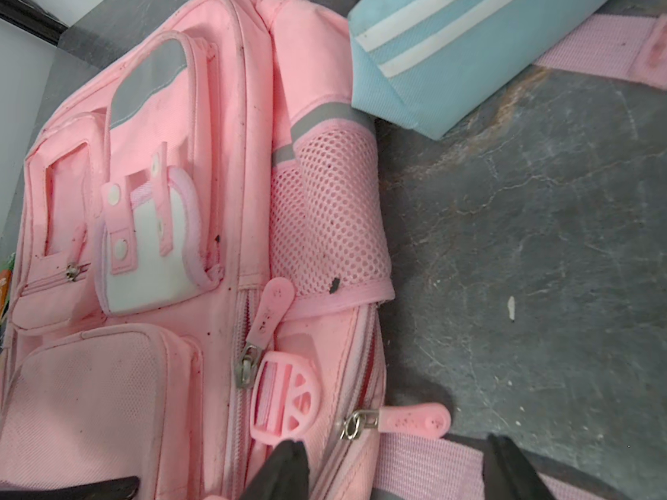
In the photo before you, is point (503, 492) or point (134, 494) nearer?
point (503, 492)

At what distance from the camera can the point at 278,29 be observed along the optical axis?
21.4cm

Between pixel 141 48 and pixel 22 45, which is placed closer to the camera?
pixel 141 48

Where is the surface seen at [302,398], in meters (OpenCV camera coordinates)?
(-0.011, 0.056, 0.169)

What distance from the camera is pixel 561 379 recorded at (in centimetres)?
14.1

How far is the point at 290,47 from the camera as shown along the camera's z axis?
8.07 inches

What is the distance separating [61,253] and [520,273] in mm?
333

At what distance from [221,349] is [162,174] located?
10.6cm

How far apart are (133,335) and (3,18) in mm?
767

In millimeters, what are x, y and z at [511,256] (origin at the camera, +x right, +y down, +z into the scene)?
(77, 3, 161)

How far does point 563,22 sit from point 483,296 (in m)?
0.110

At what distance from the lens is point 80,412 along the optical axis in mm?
259

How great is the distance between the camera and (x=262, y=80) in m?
0.217

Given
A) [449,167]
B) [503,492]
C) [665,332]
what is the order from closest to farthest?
[503,492] → [665,332] → [449,167]

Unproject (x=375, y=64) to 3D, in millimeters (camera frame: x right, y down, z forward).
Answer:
(17, -69, 152)

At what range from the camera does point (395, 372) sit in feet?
0.618

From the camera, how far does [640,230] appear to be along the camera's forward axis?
131 mm

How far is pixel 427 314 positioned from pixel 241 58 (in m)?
0.159

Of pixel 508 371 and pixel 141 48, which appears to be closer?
pixel 508 371

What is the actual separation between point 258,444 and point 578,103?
19.5 cm

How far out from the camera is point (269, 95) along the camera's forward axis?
21.7 centimetres

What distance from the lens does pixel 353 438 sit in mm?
166

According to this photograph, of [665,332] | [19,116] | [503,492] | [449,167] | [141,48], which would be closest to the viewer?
[503,492]
